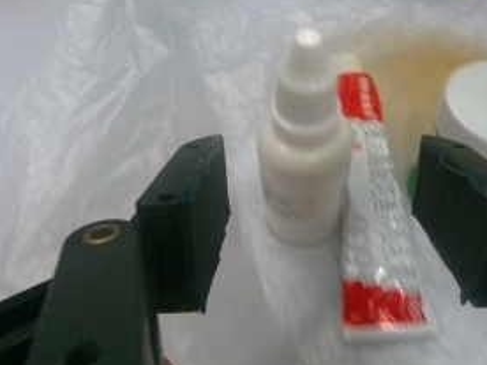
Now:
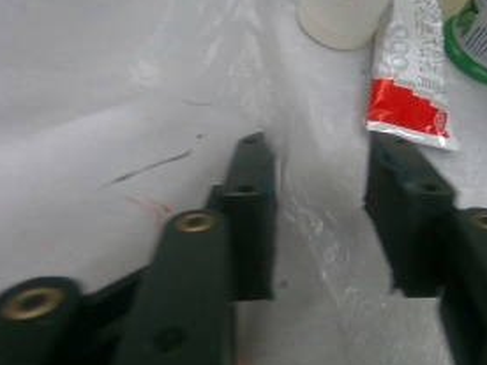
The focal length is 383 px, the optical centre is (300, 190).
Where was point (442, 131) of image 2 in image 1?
[418, 315]
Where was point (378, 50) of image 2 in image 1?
[343, 244]
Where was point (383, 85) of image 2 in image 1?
[351, 287]
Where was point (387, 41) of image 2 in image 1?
[349, 236]
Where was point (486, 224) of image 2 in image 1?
on the gripper
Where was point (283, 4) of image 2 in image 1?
[251, 213]
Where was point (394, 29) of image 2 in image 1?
[354, 221]
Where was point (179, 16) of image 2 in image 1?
hidden
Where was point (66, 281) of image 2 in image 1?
on the gripper
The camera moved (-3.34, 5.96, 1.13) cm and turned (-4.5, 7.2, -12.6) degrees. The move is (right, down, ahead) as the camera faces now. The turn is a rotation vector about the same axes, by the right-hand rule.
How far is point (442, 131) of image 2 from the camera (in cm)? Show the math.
Same point in image 1: (418, 315)
Lens distortion: small
Corrected for the turn = (418, 315) rotated by (4.5, -7.2, 12.6) degrees = (340, 296)
Disparity in y = 296 - 131 = 165 px
Pixels from centre = 296 - 190 = 106 px
Depth = (focal length * move down - pixels from centre * move ahead) / disparity = (383 * 5.96 - 106 * 1.13) / 165 = (2282.68 - 119.78) / 165 = 2162.9 / 165 = 13.1 cm
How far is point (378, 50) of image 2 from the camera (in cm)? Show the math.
Same point in image 1: (343, 244)
Lens distortion: small
Corrected for the turn = (343, 244) rotated by (4.5, -7.2, 12.6) degrees = (286, 216)
Disparity in y = 216 - 50 = 166 px
Pixels from centre = 216 - 190 = 26 px
Depth = (focal length * move down - pixels from centre * move ahead) / disparity = (383 * 5.96 - 26 * 1.13) / 166 = (2282.68 - 29.38) / 166 = 2253.3 / 166 = 13.6 cm
